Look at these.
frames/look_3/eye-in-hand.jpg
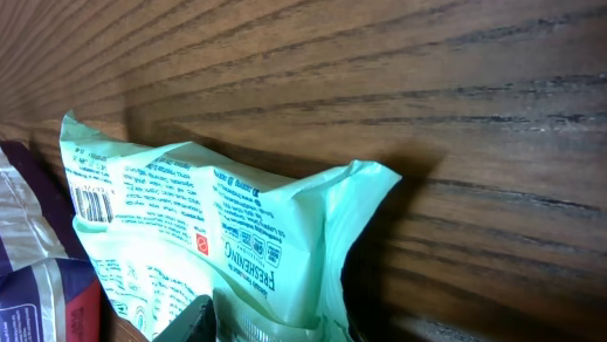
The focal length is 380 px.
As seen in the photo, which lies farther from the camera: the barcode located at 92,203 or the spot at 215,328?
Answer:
The barcode located at 92,203
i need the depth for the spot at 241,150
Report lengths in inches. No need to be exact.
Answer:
4 inches
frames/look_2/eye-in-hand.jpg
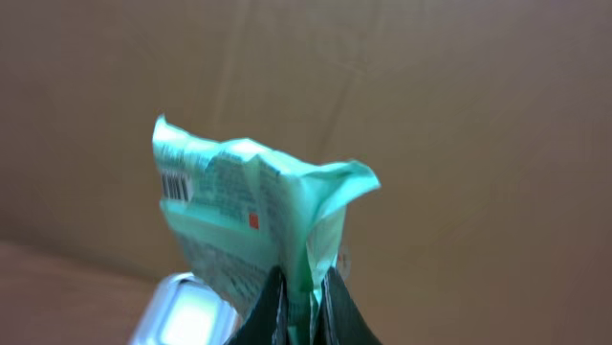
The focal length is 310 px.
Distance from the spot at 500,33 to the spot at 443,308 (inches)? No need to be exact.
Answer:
15 inches
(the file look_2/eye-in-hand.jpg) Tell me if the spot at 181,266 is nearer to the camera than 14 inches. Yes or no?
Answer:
No
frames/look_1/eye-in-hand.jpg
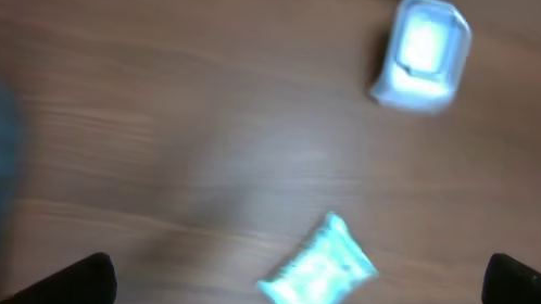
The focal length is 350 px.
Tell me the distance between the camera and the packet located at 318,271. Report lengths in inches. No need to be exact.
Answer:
17 inches
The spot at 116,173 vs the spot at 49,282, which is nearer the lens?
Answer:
The spot at 49,282
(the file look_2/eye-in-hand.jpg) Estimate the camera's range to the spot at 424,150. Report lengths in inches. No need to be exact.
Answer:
15 inches
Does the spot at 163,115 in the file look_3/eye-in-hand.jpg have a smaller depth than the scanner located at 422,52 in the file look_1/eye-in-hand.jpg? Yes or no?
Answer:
Yes
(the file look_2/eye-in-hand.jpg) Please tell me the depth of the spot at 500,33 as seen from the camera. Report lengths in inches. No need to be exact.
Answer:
13 inches
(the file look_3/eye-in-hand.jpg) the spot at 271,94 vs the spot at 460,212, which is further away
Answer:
The spot at 271,94
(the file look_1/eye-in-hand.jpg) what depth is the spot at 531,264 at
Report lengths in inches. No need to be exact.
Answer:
20 inches
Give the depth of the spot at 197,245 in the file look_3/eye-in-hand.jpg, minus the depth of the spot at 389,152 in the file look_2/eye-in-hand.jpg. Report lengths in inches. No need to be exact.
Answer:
-11 inches
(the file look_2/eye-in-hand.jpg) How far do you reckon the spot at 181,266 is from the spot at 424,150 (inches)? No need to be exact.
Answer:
15 inches
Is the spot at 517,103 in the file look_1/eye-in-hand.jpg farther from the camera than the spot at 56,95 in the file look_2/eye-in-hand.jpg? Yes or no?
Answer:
Yes
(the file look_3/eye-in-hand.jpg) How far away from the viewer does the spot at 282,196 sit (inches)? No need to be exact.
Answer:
3 inches
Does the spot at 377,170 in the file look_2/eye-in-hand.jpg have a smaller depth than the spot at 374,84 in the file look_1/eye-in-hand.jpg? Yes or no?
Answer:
Yes
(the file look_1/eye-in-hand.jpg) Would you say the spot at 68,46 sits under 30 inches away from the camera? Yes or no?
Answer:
Yes
